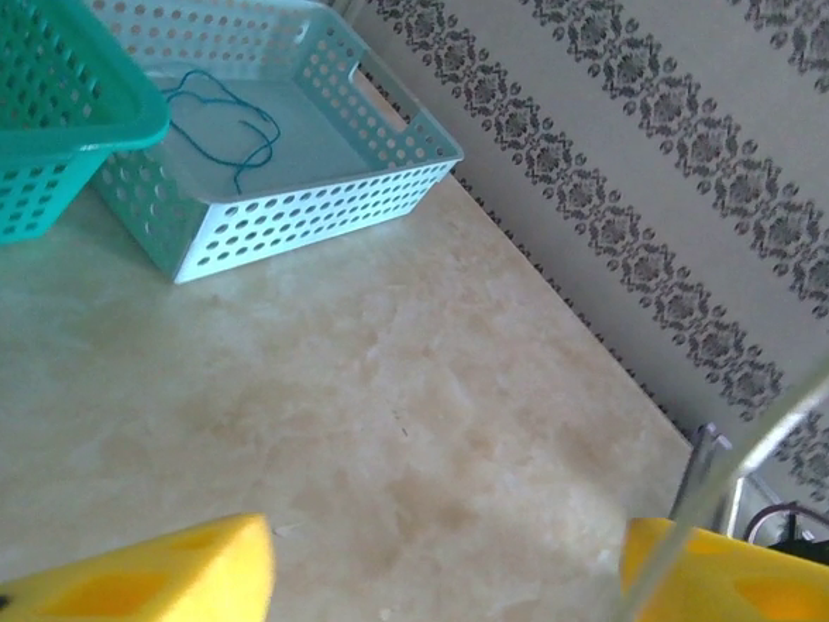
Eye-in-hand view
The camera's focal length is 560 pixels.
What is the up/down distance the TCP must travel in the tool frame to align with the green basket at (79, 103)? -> up by 58 millimetres
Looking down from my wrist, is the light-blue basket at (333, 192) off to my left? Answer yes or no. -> yes
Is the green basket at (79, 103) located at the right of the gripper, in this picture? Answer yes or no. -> no
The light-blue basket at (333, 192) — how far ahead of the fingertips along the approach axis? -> about 316 millimetres
